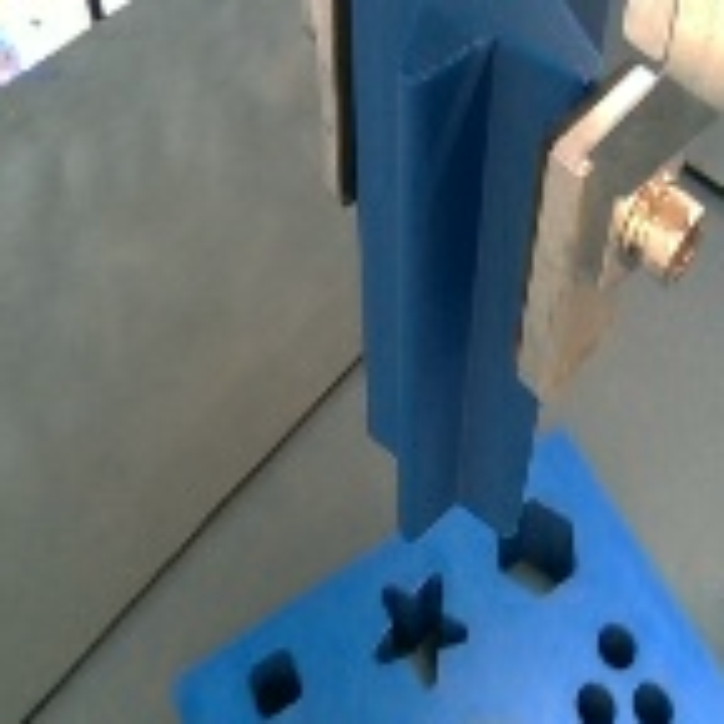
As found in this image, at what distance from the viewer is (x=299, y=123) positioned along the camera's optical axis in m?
0.502

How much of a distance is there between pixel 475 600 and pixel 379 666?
0.053 m

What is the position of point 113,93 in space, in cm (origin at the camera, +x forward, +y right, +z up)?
(44.5, -13.6, 11.1)

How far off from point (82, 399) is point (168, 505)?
6.5cm

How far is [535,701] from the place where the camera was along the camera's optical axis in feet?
1.170

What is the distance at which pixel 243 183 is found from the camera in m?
0.483

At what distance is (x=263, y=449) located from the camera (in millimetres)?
487

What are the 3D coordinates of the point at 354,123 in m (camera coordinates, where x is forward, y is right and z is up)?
(0.142, -0.001, 0.032)

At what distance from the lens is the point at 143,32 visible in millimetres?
453

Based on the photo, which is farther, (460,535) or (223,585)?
(223,585)

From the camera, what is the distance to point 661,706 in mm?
361

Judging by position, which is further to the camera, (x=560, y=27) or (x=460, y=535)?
(x=460, y=535)

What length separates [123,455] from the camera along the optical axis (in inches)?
17.47

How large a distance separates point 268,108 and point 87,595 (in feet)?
0.783

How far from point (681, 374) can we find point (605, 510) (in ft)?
0.473

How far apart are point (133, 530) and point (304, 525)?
0.097 meters

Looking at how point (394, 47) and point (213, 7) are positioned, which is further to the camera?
point (213, 7)

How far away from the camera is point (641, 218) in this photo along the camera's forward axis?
0.104 m

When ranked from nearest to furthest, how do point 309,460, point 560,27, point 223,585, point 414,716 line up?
point 560,27, point 414,716, point 223,585, point 309,460

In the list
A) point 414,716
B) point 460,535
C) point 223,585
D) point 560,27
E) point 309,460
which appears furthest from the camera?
point 309,460

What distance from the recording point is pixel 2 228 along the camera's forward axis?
41.4 centimetres

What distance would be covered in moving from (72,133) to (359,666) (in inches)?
10.22

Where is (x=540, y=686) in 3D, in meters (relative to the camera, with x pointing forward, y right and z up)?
(0.360, 0.084, -0.114)
